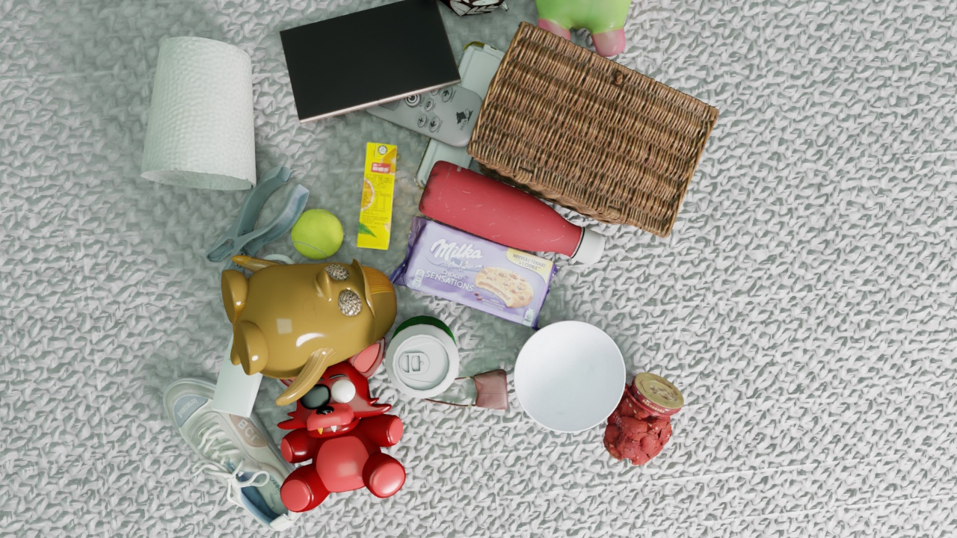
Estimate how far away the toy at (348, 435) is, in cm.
87.6
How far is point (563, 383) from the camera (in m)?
0.87
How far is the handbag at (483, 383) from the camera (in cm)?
92.8
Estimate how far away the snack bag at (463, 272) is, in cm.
90.5
